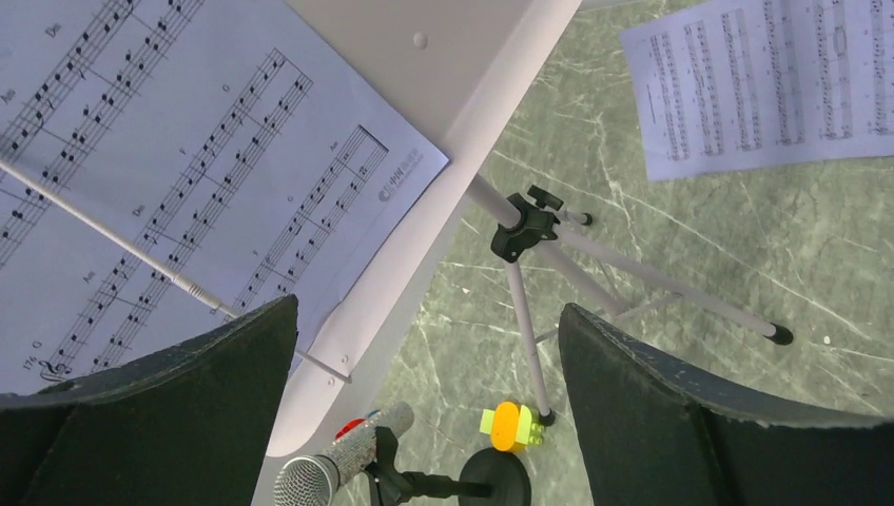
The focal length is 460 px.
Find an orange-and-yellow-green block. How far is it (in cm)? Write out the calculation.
Location: (510, 424)
Edge pixels: (480, 426), (543, 426)
Apparent span = 543 - 480 = 63 px
Actual span ≈ 8.7 cm
Depth = focal length × actual span / apparent span = 460 × 8.7 / 63 = 63.5 cm
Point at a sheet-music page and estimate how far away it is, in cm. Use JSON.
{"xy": [191, 116], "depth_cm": 18.9}
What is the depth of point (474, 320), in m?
0.75
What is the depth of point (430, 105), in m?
0.26
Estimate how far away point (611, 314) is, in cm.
56.6
